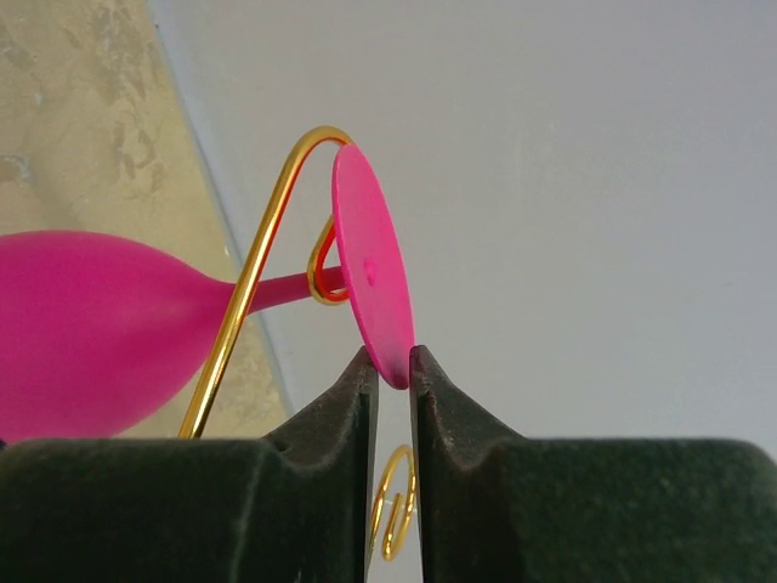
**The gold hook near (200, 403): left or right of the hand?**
Left!

